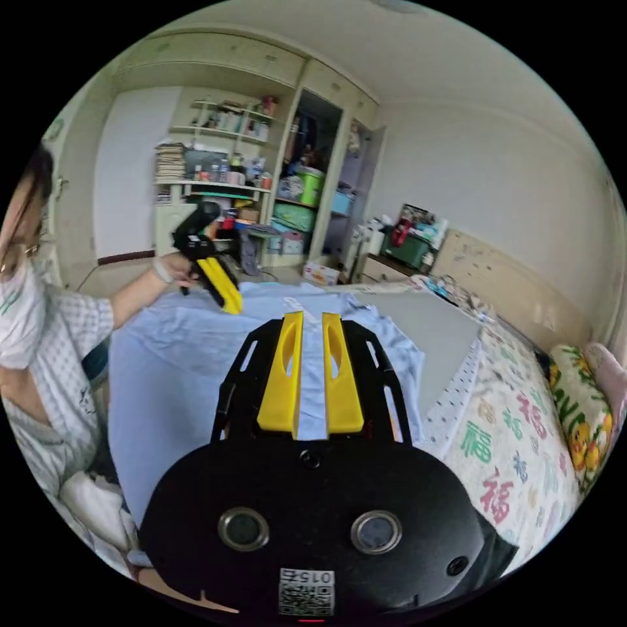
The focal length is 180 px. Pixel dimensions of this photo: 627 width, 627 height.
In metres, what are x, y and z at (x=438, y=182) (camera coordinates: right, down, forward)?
(1.954, -2.055, 1.979)

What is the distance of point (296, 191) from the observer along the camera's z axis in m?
2.566

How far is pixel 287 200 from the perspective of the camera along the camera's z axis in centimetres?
254.3

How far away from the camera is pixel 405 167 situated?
2.247m

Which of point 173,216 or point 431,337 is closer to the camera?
point 431,337

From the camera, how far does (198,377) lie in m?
0.348

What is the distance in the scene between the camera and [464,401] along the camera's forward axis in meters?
0.468

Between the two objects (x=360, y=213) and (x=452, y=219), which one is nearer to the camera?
(x=452, y=219)

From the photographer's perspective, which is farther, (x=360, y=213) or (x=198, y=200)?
(x=360, y=213)

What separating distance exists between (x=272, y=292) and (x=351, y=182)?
3.526 m

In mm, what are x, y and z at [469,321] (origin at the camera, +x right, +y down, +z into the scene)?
(1375, 38, 1262)

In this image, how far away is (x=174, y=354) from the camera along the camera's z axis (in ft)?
1.223

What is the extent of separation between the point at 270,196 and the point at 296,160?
0.733 meters

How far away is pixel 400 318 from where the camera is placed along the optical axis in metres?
0.903

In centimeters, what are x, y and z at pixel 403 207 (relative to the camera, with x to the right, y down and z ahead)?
(150.4, -178.3, 249.8)

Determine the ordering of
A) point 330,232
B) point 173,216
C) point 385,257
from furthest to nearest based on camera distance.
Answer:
point 330,232, point 385,257, point 173,216

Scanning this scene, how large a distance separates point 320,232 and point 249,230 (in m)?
1.391

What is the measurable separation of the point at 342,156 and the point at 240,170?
5.609 feet

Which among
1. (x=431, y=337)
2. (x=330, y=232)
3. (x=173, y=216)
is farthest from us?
(x=330, y=232)

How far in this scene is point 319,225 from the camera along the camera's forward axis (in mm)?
2860

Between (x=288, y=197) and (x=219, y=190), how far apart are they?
3.508 ft

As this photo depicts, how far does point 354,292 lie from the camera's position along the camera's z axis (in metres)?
1.101

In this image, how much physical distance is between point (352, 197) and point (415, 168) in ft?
4.432
